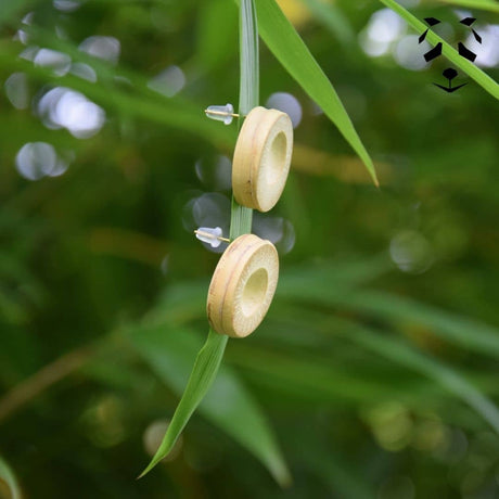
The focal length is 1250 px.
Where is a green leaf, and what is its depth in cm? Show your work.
Pixel: (218, 397)
Edge pixels: (146, 328), (289, 482)
Apparent span = sqrt((289 - 146)^2 + (482 - 328)^2) = 210 px
Physical span ≈ 5.1 cm
Depth = focal length * physical span / apparent span = 1250 * 5.1 / 210 = 30.4 cm
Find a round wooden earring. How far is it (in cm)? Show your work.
Pixel: (261, 158)
Edge pixels: (254, 208), (270, 110)
Apparent span = sqrt((270 - 254)^2 + (208 - 110)^2) = 99 px
Physical span ≈ 1.3 cm
Depth = focal length * physical span / apparent span = 1250 * 1.3 / 99 = 16.4 cm
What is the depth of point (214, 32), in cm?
41.4
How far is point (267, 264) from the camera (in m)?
0.17
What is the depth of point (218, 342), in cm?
17.0
